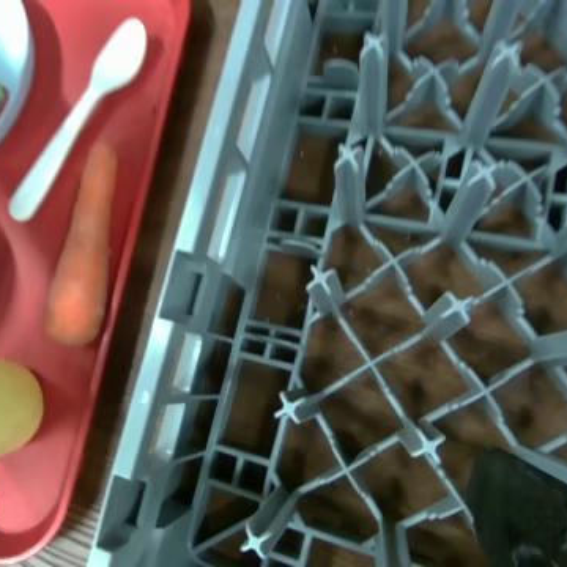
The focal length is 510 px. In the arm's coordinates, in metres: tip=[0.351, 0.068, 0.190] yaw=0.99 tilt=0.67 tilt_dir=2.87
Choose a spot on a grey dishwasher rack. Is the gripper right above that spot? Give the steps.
Grey dishwasher rack: at (437, 237)
Spot straight below the gripper: (309, 418)
Offset right in the image ≈ 0.069 m
Offset up in the image ≈ 0.095 m
Image right, in the arm's axes = (cos(yaw), sin(yaw)) = (cos(0.99), sin(0.99)) = (0.549, 0.836)
Image up, in the arm's axes = (-sin(yaw), cos(yaw)) = (-0.836, 0.549)
Move = offset right × image right + offset up × image up = 0.069 × (0.549, 0.836) + 0.095 × (-0.836, 0.549) = (-0.042, 0.110) m
New position = tip + move = (0.351, 0.068) + (-0.042, 0.110) = (0.309, 0.178) m
Length of the move = √((-0.042)² + 0.110²) = 0.118 m
Lined up (within 0.02 m)? 0.118 ≥ 0.02, so no
